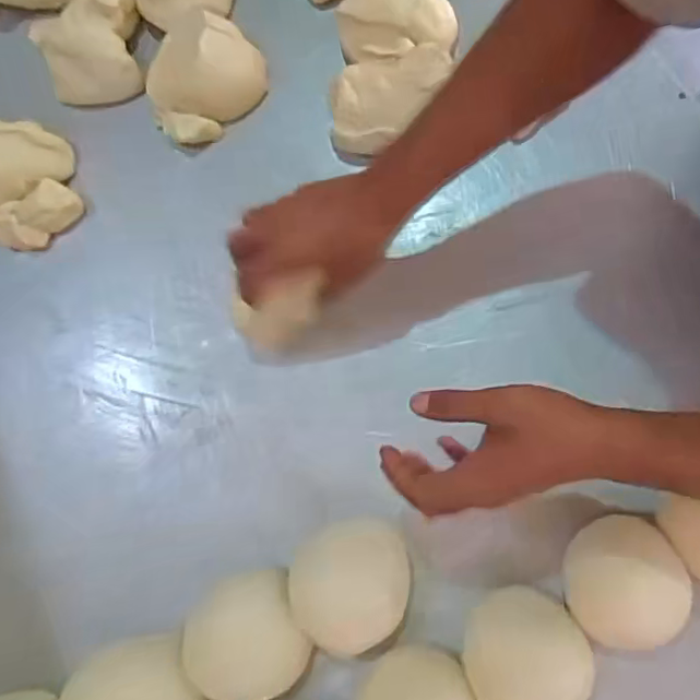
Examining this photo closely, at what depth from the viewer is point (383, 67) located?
0.572 metres

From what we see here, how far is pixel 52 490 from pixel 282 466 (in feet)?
0.621

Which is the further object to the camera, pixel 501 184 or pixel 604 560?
pixel 501 184

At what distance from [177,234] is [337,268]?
0.753ft

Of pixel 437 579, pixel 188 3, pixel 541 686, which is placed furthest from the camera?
pixel 188 3

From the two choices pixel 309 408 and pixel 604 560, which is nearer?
pixel 604 560

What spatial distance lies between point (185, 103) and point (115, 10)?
0.378 ft

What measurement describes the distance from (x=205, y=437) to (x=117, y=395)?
89 mm

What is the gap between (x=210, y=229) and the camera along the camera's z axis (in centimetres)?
63.2

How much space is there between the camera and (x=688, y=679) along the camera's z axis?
0.542 metres

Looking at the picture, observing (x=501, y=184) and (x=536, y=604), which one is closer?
(x=536, y=604)

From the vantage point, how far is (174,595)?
553mm

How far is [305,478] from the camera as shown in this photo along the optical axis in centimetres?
57.3

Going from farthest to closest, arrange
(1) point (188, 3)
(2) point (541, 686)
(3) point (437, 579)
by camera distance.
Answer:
(1) point (188, 3), (3) point (437, 579), (2) point (541, 686)

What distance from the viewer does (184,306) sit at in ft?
2.037

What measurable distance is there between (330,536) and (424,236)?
0.891 ft

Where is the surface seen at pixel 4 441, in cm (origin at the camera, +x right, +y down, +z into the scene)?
(-28.8, 7.2, 61.1)

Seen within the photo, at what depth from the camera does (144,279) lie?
638 millimetres

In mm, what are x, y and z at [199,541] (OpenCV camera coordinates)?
(-117, 150, 567)

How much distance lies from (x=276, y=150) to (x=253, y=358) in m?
0.218

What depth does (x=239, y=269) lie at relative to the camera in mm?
501

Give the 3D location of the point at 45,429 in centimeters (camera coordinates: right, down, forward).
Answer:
(-25.9, 6.3, 61.4)

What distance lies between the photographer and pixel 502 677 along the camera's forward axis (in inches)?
18.47
